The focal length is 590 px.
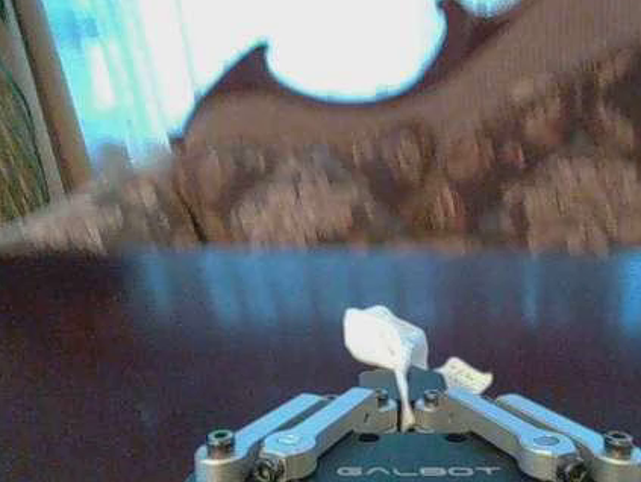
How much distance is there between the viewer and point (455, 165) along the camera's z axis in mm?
1391

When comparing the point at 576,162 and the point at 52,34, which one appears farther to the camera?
the point at 52,34

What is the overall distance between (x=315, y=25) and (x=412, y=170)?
974 mm

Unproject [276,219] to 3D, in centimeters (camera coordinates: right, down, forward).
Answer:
(-10.0, -5.2, 140.0)

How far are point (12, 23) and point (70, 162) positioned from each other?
57.9 cm

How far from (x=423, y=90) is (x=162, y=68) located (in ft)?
4.19

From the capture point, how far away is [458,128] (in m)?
1.42

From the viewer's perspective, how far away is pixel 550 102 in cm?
130.8

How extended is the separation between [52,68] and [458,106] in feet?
5.84

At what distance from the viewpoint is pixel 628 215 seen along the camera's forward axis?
111.6 cm

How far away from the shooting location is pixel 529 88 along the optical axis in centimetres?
134.8

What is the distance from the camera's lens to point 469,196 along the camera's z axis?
4.493 ft

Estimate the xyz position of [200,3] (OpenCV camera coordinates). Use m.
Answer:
(-0.451, -0.903, 2.290)

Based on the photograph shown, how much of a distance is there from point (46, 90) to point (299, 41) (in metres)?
1.09

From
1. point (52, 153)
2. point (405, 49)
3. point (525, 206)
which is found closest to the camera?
point (525, 206)

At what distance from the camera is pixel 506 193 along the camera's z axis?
4.331 ft

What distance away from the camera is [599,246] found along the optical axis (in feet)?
3.58

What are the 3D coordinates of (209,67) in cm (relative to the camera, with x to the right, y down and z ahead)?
(-42.9, -68.1, 236.2)

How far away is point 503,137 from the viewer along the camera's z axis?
1.35 metres

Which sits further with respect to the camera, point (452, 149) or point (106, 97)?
point (106, 97)

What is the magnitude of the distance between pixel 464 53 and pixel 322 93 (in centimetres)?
41.3

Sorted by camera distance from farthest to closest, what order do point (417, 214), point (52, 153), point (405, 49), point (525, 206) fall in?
point (52, 153)
point (405, 49)
point (417, 214)
point (525, 206)
